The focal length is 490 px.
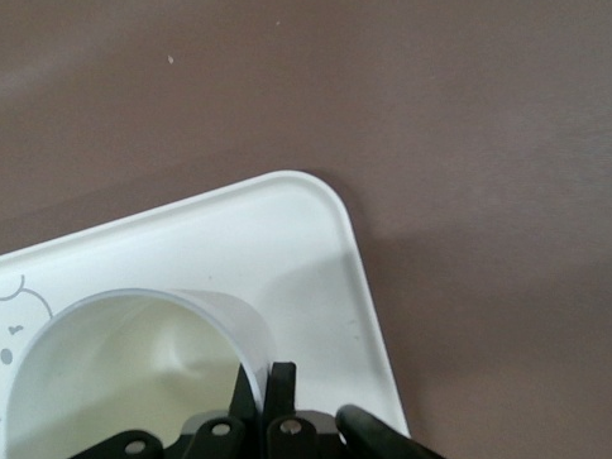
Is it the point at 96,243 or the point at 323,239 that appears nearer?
the point at 323,239

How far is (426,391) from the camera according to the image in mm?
253

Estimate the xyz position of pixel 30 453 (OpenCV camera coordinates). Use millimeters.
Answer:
(-82, 66, 146)

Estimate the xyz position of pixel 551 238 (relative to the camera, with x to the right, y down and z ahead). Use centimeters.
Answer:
(12.1, 0.4, 24.2)

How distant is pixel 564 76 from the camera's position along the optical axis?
240mm

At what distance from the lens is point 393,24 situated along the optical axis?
0.253 m

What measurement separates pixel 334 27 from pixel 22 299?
0.241 meters

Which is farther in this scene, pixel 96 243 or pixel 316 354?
pixel 96 243

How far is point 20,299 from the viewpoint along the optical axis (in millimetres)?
291

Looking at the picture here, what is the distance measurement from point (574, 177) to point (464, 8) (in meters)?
0.102

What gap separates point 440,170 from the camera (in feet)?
0.821

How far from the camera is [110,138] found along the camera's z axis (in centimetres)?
28.2

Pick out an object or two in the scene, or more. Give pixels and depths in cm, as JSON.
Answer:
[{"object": "cup wall", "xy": [132, 391], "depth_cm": 19.2}, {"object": "tray", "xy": [315, 264], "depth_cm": 25.9}]

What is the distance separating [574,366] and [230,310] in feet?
0.553

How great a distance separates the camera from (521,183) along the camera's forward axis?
0.244 meters

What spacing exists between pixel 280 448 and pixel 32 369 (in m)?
0.083

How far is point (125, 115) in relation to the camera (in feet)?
0.918
